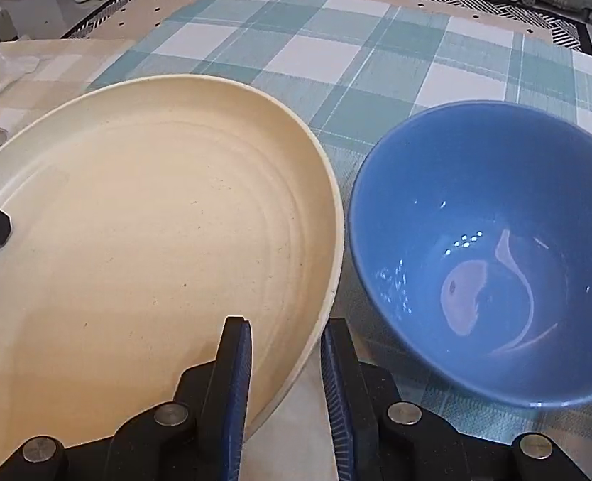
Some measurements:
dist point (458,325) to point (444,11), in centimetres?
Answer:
I'd say 154.3 cm.
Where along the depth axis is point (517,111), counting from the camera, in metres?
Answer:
It's 0.239 m away.
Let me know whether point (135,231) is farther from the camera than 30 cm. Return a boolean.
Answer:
False
